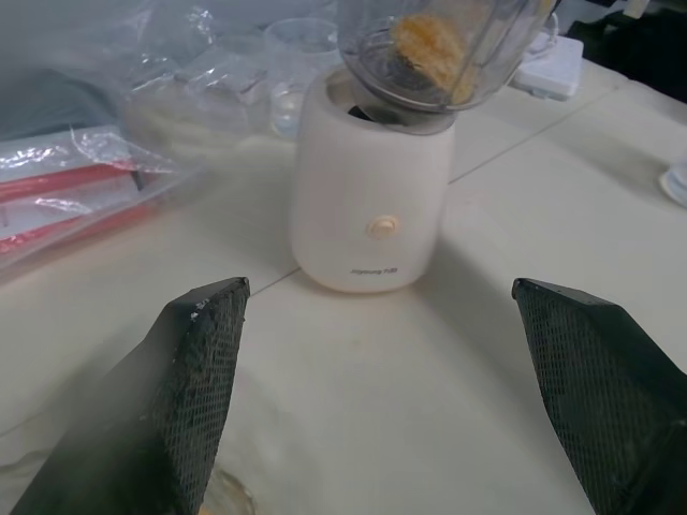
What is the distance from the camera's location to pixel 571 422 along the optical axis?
7.5cm

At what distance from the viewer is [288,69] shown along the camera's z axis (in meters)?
0.53

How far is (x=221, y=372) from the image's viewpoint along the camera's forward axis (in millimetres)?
78

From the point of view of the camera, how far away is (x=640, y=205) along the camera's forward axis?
0.49m

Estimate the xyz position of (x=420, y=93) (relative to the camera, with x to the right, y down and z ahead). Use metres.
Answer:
(0.047, -0.098, 0.252)

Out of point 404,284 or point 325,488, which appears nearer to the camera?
point 325,488

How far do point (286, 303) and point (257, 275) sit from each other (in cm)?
4.2

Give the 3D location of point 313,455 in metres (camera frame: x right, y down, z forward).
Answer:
(-0.018, 0.129, 0.274)

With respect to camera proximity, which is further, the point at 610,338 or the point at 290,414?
the point at 290,414

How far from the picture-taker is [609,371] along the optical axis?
0.218ft

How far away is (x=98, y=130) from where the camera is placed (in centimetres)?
41.4

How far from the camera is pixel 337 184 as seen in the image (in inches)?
11.96

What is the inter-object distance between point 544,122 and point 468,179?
20.4 centimetres

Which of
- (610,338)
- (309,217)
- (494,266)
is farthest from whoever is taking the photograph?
(494,266)

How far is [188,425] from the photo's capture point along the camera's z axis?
6.3cm

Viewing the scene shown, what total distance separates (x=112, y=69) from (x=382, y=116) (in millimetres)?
339

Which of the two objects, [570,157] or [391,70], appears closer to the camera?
[391,70]

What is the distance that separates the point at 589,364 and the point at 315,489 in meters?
0.24

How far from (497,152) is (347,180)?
309 millimetres

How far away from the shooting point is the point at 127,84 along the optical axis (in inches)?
17.60

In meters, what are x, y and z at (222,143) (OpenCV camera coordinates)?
(-0.139, -0.135, 0.494)

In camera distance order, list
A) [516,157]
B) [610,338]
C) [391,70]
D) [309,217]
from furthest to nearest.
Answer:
[516,157]
[309,217]
[391,70]
[610,338]

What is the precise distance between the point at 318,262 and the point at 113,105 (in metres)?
0.29
